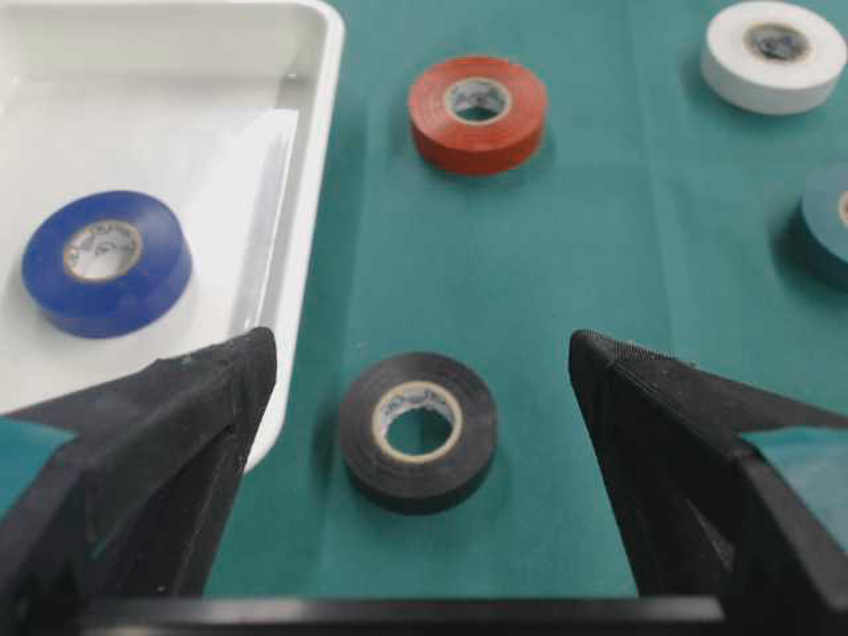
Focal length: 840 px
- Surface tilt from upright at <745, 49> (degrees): 87
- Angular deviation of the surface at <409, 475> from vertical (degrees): 90
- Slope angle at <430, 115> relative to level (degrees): 4
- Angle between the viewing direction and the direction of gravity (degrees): 34
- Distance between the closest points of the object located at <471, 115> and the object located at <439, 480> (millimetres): 123
